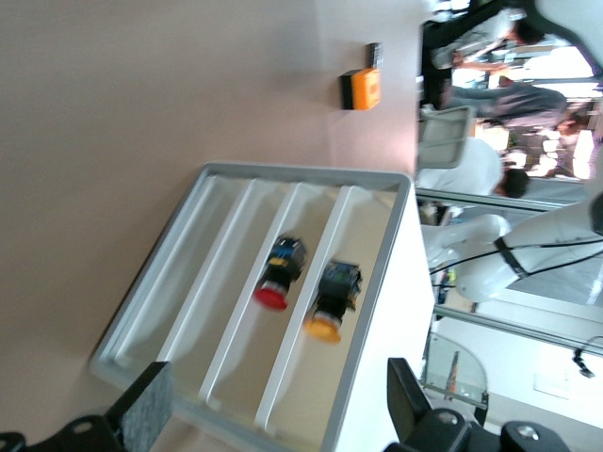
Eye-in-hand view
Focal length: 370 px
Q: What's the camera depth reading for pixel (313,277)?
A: 35.5 cm
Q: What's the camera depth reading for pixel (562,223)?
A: 85.2 cm
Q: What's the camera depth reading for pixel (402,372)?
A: 13.4 cm
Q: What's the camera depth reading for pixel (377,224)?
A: 40.2 cm
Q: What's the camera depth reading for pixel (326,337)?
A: 34.7 cm
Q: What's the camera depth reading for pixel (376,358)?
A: 33.3 cm
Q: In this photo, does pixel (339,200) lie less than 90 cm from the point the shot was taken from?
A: yes
